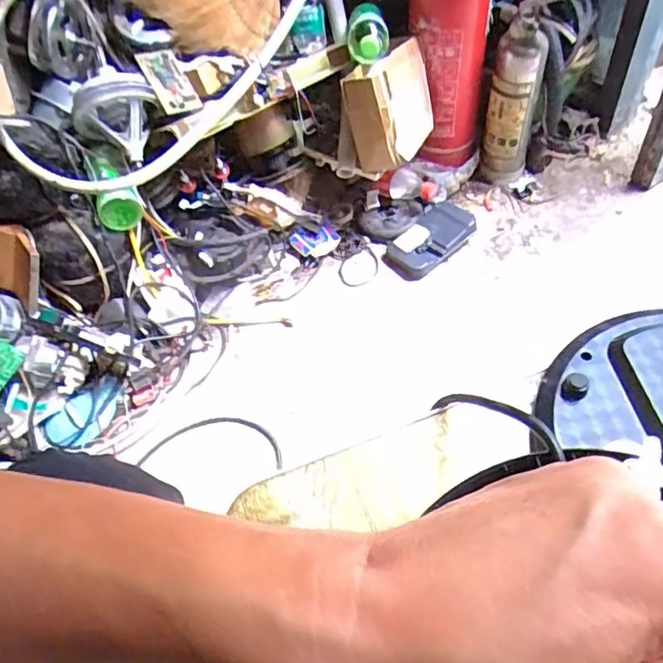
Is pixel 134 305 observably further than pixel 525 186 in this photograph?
No

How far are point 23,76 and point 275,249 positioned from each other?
0.48 m

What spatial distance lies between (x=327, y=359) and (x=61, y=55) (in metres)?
0.66

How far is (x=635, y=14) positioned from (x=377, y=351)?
0.83 meters

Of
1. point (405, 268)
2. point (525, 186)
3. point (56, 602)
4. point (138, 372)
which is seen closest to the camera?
point (56, 602)

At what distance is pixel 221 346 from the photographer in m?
1.03

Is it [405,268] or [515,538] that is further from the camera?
[405,268]

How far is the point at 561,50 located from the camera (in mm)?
1070

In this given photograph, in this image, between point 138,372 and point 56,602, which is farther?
point 138,372

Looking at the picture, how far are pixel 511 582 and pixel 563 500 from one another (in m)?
0.03

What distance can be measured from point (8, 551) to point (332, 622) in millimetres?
120

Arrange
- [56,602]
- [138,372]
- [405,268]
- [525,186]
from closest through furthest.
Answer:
[56,602] → [138,372] → [405,268] → [525,186]

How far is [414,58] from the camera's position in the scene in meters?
1.04

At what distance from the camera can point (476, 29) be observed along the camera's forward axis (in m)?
1.04

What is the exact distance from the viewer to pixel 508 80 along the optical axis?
1.08 meters

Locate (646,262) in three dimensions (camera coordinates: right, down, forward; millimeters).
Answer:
(607, -132, 1105)

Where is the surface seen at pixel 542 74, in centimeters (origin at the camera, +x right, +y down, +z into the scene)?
(39.6, -48.1, 109.5)

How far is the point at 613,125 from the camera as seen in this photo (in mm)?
1289

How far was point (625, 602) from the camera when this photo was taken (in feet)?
0.45

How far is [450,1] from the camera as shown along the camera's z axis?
1.02 meters

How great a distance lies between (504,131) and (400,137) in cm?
26.0

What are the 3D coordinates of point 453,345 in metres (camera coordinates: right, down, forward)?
(0.224, 0.026, 1.055)

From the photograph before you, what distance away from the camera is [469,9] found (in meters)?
1.02
